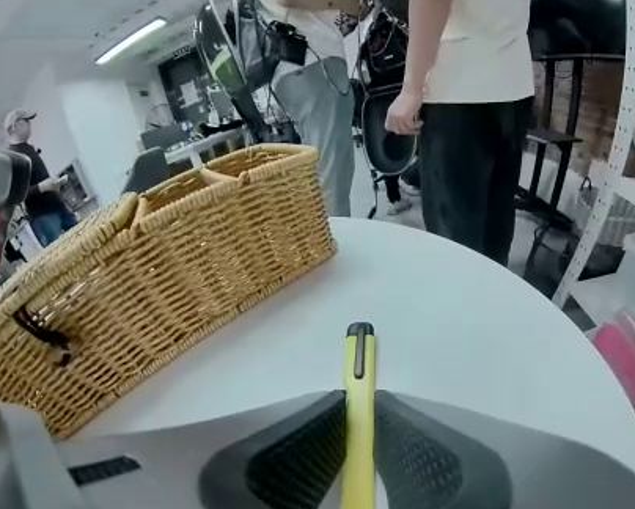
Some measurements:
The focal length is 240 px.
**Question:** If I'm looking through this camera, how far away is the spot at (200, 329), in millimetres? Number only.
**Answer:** 161

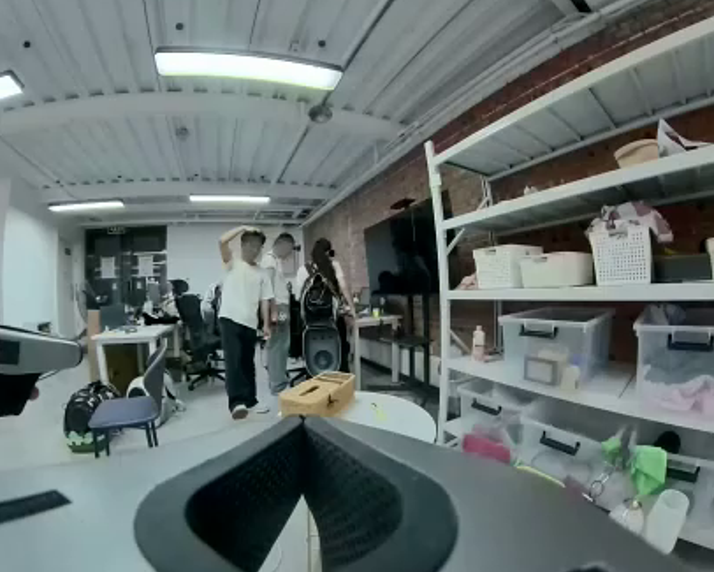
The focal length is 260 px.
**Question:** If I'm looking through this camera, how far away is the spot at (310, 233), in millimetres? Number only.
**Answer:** 5583

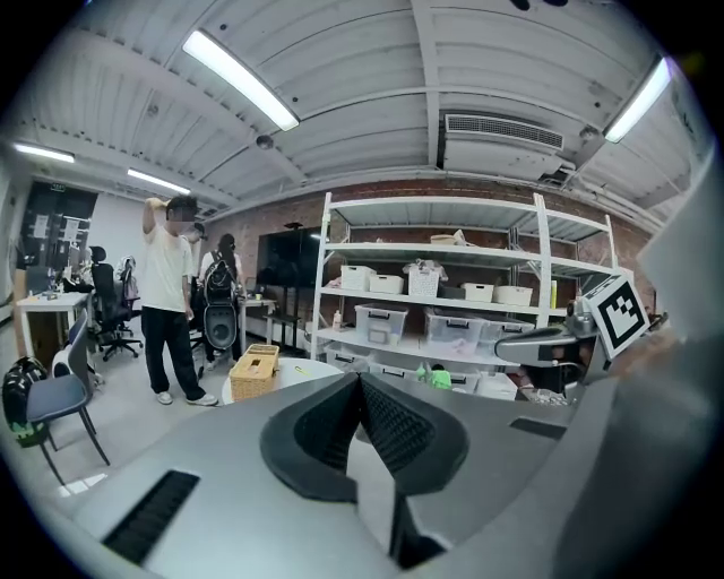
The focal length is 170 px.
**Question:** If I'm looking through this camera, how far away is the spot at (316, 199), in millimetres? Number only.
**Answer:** 2421

